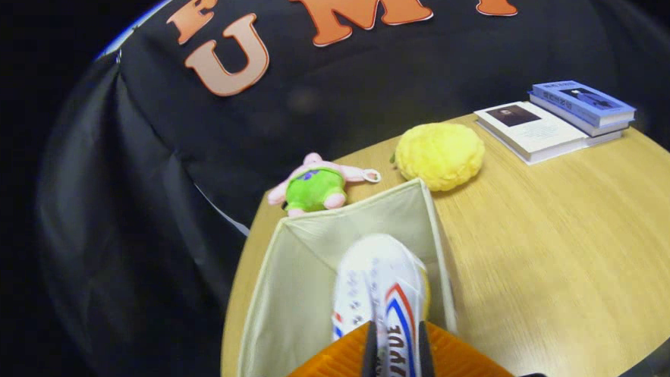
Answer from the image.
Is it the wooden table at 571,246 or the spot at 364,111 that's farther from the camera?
the spot at 364,111
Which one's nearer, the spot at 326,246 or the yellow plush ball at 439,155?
the spot at 326,246
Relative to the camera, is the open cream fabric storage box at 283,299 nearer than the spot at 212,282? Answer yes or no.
yes
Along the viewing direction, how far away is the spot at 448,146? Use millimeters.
382 mm
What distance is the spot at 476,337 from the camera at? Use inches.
8.1 in
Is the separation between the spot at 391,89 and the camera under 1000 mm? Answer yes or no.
yes
